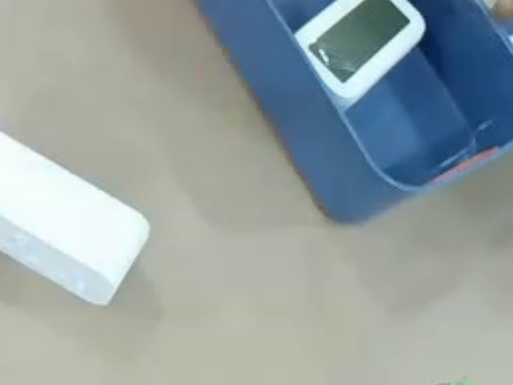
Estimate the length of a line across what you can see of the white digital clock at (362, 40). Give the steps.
Actual span ~ 7.1 cm
Edge pixels: (329, 5), (389, 69)
Apparent span = sqrt((389 - 329)**2 + (69 - 5)**2) = 88 px
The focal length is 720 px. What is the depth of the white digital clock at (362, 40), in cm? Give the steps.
Depth = focal length * actual span / apparent span = 720 * 7.1 / 88 = 58.1 cm
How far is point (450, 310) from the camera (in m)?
0.573
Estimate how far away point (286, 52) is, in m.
0.506
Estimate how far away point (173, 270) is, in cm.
50.9
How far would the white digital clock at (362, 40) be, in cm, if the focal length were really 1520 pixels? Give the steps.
Depth = focal length * actual span / apparent span = 1520 * 7.1 / 88 = 122.6 cm
